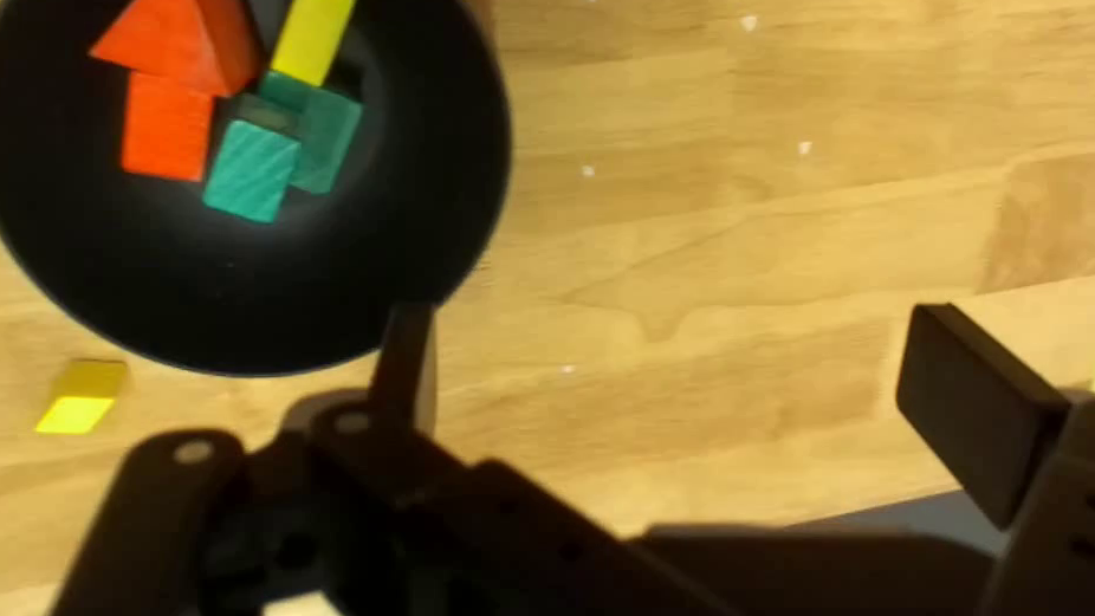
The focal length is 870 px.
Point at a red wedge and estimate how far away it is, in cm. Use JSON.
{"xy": [170, 27], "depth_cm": 27.7}
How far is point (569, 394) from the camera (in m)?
0.445
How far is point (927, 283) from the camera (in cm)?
46.3
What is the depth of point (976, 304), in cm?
47.9
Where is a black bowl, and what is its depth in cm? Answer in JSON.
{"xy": [401, 222], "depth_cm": 35.2}
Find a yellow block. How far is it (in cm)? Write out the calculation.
Location: (317, 27)
Edges: (289, 9), (345, 29)
Size in pixels = √((345 - 289)² + (29 - 9)²) = 59 px
Real size ≈ 1.9 cm
Distance = focal length · real size / size in pixels = 870 · 1.9 / 59 = 28.0 cm
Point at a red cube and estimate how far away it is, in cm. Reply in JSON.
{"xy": [167, 129], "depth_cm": 29.8}
